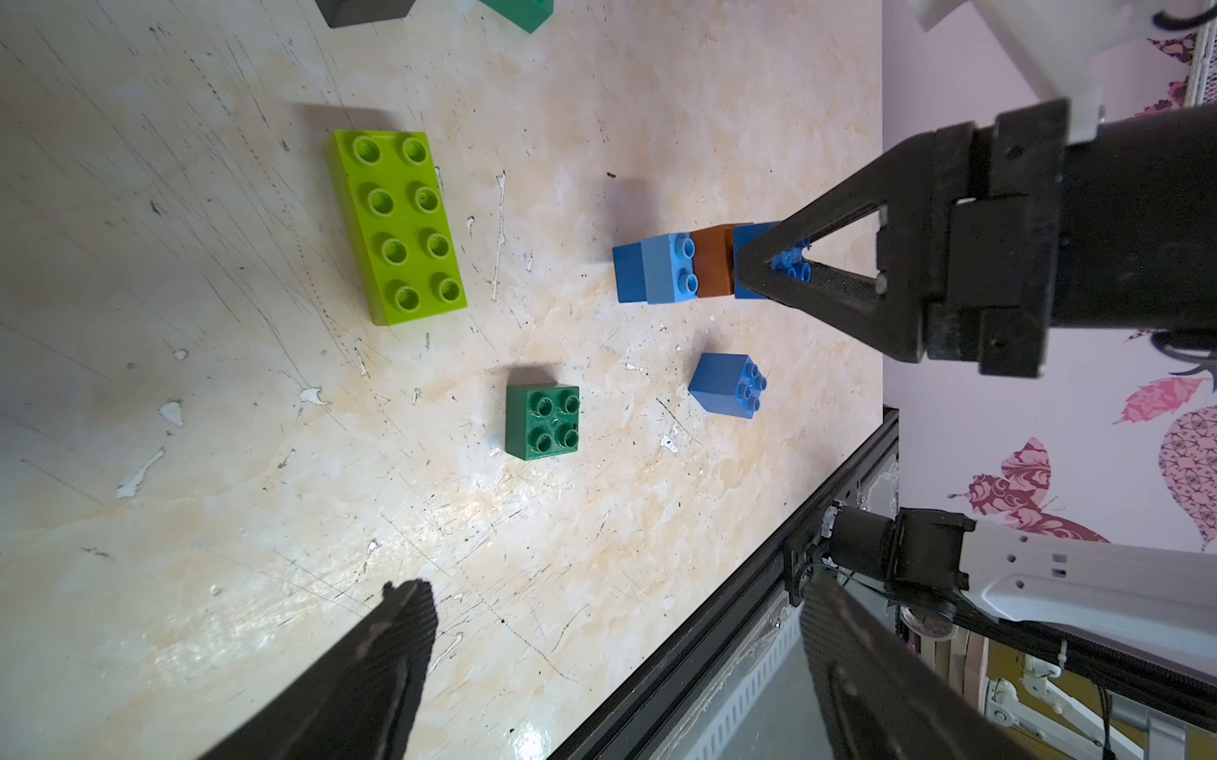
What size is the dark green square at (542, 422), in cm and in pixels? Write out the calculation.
True size: about 3.6 cm
Edges: (505, 422), (579, 423)
Size in pixels = sqrt((579 - 505)^2 + (423 - 422)^2) = 74 px
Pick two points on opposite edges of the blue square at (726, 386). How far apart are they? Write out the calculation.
True size: about 4.1 cm
Edges: (722, 414), (732, 354)
Size in pixels = sqrt((732 - 722)^2 + (414 - 354)^2) = 61 px
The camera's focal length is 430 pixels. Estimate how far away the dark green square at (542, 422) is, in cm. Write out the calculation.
Distance from the camera = focal length * true size / size in pixels = 430 * 3.6 / 74 = 20.9 cm
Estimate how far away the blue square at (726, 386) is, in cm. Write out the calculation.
Distance from the camera = focal length * true size / size in pixels = 430 * 4.1 / 61 = 28.9 cm
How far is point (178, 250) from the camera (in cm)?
13.1
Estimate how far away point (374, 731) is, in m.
0.08
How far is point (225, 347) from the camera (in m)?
0.14
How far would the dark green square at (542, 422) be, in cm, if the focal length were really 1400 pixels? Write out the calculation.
Distance from the camera = focal length * true size / size in pixels = 1400 * 3.6 / 74 = 68.1 cm
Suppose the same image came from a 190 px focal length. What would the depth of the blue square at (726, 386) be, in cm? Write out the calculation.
Distance from the camera = focal length * true size / size in pixels = 190 * 4.1 / 61 = 12.8 cm
